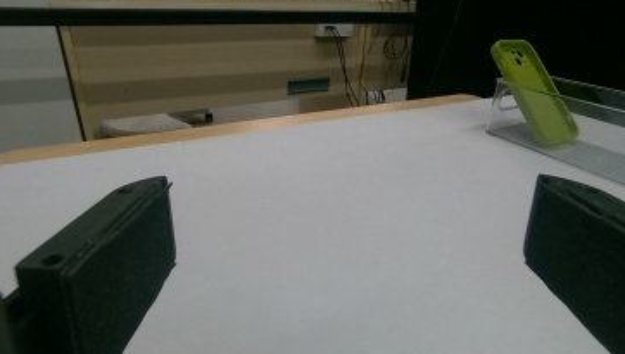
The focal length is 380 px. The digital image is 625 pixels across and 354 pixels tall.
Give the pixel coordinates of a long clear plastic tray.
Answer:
(598, 163)

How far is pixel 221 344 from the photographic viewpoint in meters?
0.20

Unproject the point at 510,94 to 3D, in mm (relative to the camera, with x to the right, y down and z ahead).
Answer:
(250, -105, 473)

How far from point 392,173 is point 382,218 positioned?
89 millimetres

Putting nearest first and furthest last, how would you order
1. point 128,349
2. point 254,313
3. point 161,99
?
point 128,349 < point 254,313 < point 161,99

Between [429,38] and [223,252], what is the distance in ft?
4.92

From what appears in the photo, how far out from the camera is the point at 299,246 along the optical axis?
0.28 meters

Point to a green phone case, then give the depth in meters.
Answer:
(536, 92), 0.444 meters

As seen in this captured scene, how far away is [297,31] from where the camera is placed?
60.46 inches

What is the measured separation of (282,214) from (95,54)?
1.25 m

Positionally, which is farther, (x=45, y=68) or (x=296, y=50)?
(x=296, y=50)

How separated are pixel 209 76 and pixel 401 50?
0.94 metres

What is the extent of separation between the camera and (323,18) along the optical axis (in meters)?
1.21

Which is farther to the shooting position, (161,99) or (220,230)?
(161,99)

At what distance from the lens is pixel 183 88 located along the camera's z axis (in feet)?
4.70

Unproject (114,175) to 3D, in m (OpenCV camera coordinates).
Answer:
(-0.192, -0.002, 0.361)

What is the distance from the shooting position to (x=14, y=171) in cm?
35.5

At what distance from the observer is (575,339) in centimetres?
21.2

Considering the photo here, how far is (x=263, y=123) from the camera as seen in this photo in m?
0.57
